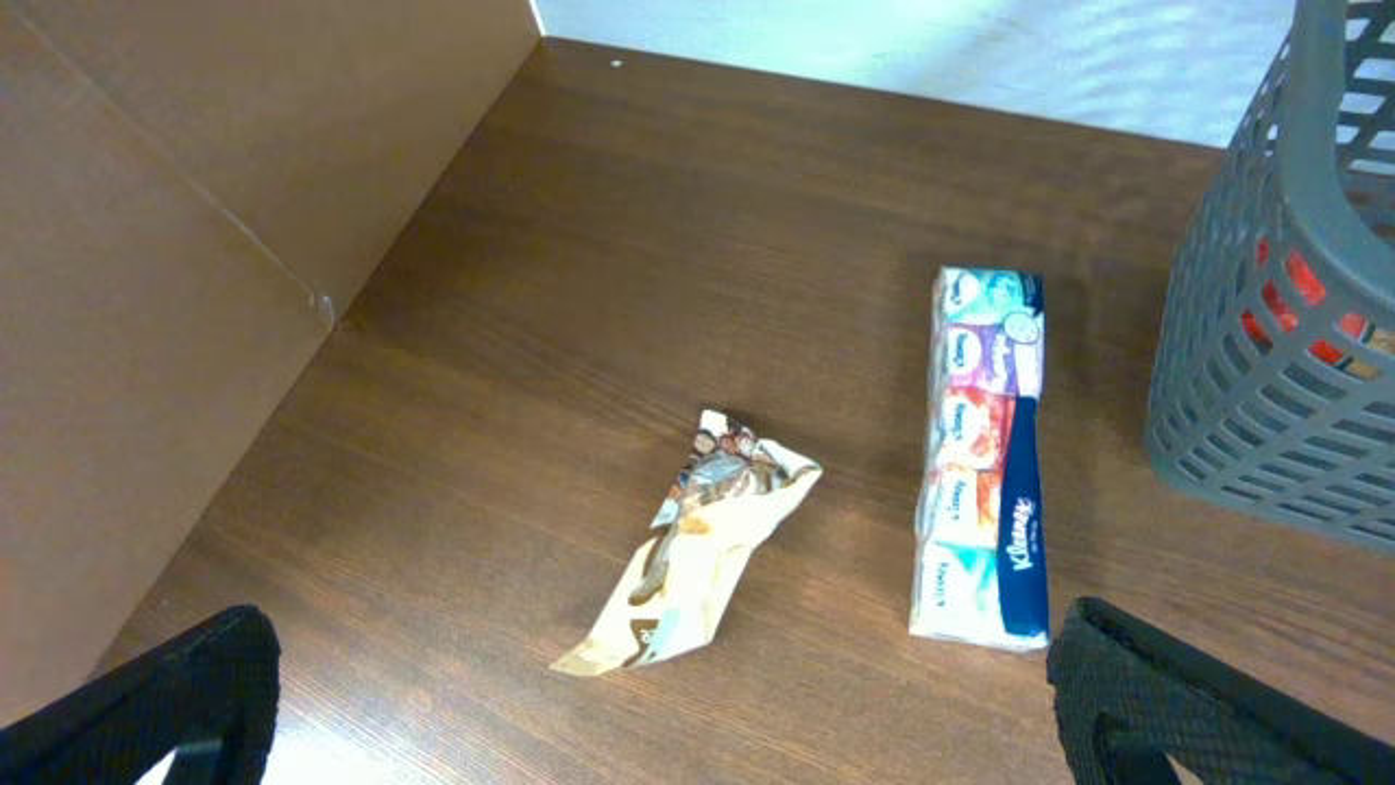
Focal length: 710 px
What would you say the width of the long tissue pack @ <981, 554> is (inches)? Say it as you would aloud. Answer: Three inches.
